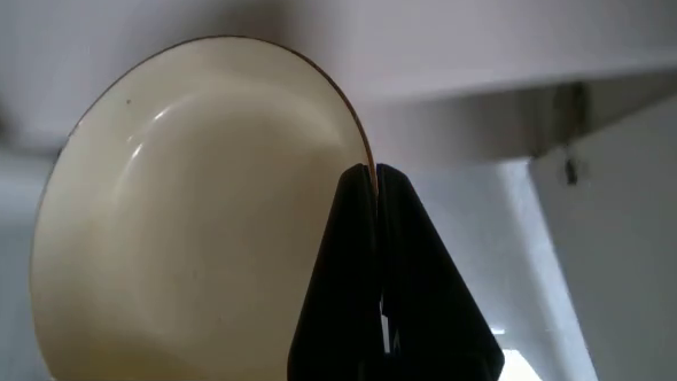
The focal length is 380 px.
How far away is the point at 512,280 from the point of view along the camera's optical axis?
0.541 meters

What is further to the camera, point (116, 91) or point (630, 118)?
point (630, 118)

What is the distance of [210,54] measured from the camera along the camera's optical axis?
14.9 centimetres

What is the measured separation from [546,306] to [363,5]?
50.4 cm

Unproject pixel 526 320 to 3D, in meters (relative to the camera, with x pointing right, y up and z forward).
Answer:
(0.268, -0.186, 0.532)

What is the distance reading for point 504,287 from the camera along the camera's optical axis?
54.2 centimetres

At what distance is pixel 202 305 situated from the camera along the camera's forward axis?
0.494 feet

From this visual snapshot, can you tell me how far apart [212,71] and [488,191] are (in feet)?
1.617

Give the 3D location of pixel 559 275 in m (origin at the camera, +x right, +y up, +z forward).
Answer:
(0.314, -0.122, 0.529)

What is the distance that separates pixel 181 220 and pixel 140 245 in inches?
0.76

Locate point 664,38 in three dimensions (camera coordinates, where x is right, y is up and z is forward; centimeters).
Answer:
(15.4, 7.2, 17.3)

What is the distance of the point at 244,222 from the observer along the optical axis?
0.154 m

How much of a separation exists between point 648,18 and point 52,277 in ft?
0.924

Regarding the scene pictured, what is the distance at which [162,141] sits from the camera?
16.1 centimetres

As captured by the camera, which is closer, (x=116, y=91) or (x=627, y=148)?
(x=116, y=91)

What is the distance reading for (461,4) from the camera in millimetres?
196

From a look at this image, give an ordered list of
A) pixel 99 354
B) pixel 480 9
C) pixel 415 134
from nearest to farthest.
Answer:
pixel 99 354 → pixel 480 9 → pixel 415 134

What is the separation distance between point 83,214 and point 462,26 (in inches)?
7.78

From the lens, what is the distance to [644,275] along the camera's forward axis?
0.890ft

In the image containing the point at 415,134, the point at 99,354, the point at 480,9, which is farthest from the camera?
the point at 415,134

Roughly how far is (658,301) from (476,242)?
294mm

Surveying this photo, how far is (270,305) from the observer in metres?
0.146

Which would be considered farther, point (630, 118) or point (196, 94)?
point (630, 118)
